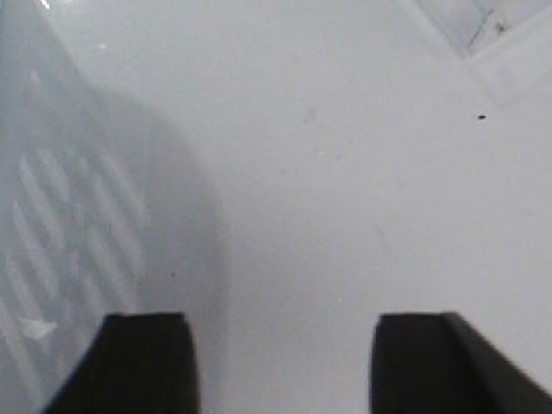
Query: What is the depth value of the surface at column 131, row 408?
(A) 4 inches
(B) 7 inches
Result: (A) 4 inches
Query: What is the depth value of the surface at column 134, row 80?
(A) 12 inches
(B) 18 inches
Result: (A) 12 inches
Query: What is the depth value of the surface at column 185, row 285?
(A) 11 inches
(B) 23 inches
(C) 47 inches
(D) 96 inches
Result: (A) 11 inches
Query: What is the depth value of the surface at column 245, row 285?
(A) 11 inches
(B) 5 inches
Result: (A) 11 inches
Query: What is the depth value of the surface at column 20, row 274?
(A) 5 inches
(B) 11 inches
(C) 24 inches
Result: (B) 11 inches
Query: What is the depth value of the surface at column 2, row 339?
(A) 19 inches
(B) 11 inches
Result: (B) 11 inches
